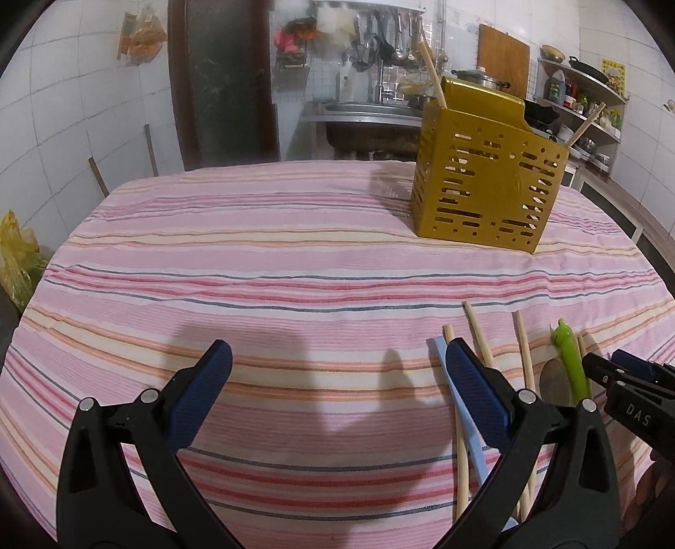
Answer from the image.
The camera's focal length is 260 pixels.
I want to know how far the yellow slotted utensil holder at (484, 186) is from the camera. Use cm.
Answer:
Around 20.9 cm.
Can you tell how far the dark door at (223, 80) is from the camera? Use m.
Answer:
Around 1.106 m.
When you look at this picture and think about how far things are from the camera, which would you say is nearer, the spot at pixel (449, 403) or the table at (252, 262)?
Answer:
The spot at pixel (449, 403).
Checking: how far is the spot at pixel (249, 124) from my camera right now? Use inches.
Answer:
Around 52.0 in.
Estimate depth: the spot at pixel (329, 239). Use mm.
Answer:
Around 243 mm.
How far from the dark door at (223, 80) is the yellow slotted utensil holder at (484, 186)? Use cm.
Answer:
Around 157.0 cm.
